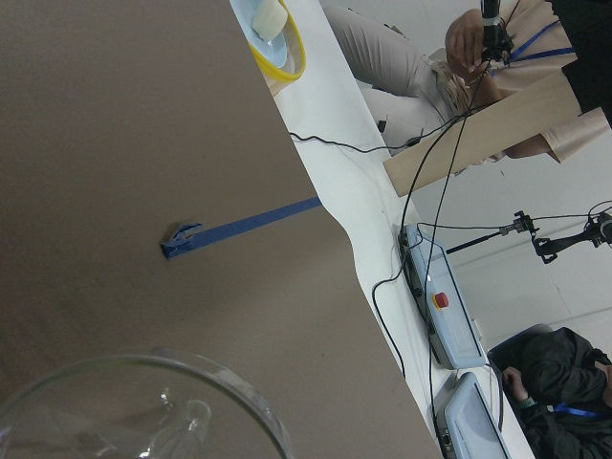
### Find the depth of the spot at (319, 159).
approx. 757 millimetres

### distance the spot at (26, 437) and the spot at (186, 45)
approx. 308 millimetres

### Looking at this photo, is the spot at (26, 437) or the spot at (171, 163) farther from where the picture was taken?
the spot at (171, 163)

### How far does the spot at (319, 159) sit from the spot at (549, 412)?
approx. 1206 millimetres

